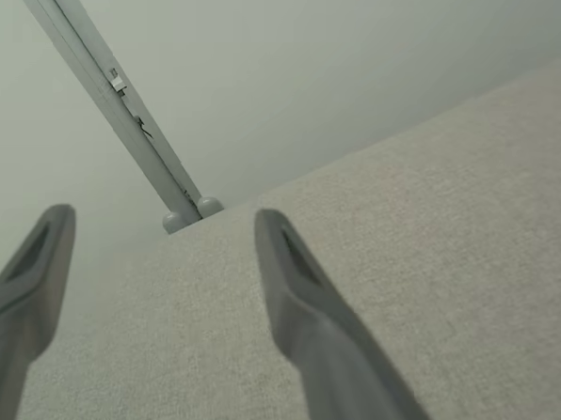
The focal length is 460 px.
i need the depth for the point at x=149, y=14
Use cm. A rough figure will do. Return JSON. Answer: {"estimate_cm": 60}
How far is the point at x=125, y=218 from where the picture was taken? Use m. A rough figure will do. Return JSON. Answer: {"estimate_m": 0.77}
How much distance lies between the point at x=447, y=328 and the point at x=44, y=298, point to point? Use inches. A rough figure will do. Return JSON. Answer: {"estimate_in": 9}
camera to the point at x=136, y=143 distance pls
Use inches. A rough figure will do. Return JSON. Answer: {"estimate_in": 28}
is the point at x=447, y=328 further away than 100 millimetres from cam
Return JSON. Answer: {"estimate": true}
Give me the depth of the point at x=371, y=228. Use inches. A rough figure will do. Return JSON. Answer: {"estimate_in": 13}
